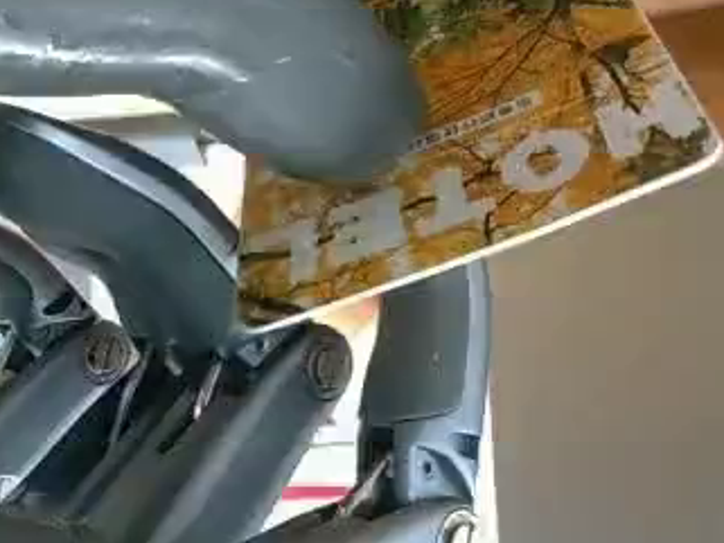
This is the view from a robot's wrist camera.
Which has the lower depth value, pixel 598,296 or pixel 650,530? Pixel 650,530 is the nearer one.
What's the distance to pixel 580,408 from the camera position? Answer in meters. Roughly 0.313 meters from the viewpoint.
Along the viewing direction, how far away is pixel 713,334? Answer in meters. It's roughly 0.311 meters from the lens.
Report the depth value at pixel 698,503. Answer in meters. Maybe 0.285 meters.
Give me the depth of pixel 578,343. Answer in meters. 0.326 meters.
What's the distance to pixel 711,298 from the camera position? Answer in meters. About 0.318 meters from the camera.
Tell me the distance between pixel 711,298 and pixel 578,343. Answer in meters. I get 0.046 meters.
